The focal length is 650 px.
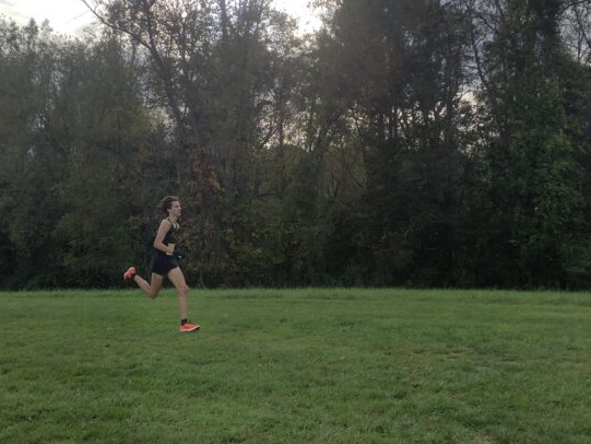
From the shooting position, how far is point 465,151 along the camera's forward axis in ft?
109

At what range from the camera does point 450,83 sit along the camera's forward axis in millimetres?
34009

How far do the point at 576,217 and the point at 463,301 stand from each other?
16719 mm

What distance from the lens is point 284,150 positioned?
3725 cm

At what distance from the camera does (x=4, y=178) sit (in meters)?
40.1

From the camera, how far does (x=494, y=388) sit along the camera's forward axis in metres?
6.55

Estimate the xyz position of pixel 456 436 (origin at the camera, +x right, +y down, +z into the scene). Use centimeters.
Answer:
(128, 171, 515)

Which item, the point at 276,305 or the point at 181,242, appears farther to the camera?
the point at 181,242

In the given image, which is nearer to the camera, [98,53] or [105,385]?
[105,385]

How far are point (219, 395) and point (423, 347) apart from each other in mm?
3505

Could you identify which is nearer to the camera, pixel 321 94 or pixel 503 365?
pixel 503 365

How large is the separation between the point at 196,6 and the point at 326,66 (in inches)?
302

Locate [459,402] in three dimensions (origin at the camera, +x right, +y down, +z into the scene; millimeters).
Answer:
(1540, 1695, 6062)

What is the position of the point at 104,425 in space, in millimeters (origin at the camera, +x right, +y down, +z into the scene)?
(-1622, 1731, 5554)

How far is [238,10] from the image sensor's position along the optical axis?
35.4 metres

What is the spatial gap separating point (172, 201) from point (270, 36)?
27701 millimetres

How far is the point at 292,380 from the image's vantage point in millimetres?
7062

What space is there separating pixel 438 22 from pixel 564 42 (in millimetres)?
6302

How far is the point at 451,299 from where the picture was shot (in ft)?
53.9

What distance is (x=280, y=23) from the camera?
3655 cm

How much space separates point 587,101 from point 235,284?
19.6 metres

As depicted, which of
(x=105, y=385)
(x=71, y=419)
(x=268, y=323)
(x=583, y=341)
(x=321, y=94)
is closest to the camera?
(x=71, y=419)

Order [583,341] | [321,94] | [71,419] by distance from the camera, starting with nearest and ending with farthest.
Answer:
[71,419] → [583,341] → [321,94]
